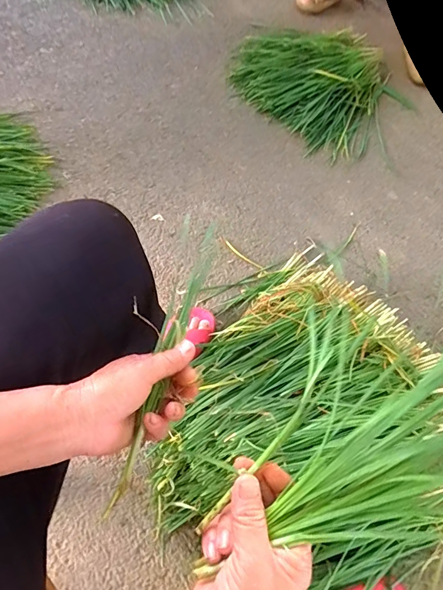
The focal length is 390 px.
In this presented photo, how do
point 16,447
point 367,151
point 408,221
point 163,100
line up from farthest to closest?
point 163,100 > point 367,151 > point 408,221 > point 16,447

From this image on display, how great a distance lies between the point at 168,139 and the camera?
1.217 meters

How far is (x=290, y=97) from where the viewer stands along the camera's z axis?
50.04 inches

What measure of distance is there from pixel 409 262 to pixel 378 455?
0.536m

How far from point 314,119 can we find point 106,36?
3.427ft

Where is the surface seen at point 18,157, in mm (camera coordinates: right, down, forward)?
(-597, -404, 1159)

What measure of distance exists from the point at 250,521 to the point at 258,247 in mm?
778

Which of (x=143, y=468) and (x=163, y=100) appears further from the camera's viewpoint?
(x=163, y=100)

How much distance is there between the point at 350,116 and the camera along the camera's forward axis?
1247 mm

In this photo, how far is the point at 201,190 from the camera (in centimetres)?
108.0

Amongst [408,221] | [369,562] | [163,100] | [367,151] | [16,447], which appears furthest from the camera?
[163,100]

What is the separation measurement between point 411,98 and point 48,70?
141.9 cm

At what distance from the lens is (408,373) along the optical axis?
2.271ft

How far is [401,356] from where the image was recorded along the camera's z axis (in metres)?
0.712

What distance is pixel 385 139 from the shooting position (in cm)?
122.7

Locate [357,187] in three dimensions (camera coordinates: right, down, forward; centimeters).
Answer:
(38.5, -30.6, 111.8)

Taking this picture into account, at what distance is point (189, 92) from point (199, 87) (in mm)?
38

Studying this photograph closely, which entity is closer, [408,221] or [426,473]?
[426,473]

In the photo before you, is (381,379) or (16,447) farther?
(381,379)

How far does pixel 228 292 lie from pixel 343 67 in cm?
92.1

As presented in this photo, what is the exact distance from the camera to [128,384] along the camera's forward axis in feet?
1.033

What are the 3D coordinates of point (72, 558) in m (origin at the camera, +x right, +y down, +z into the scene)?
(-0.246, 0.434, 0.648)

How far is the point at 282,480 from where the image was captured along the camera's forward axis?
0.299 m
